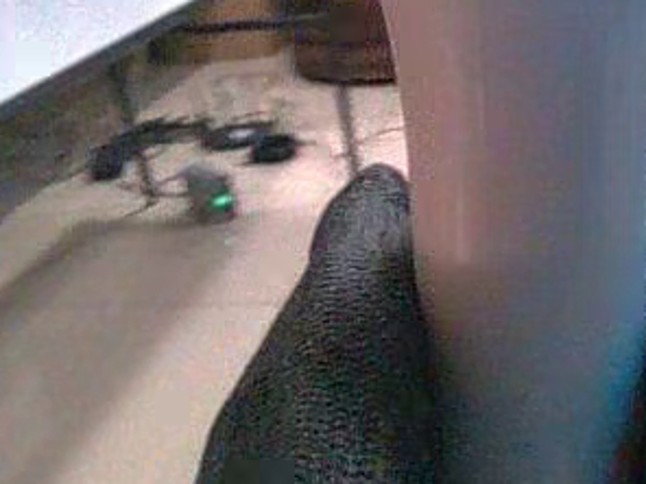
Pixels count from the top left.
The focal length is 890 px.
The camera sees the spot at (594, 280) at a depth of 2.5 inches.
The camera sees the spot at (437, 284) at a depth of 2.7 inches.
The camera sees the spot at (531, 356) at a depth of 2.6 inches.
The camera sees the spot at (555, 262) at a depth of 2.4 inches.
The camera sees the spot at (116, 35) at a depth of 42.3 inches.
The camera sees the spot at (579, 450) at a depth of 2.8 inches.
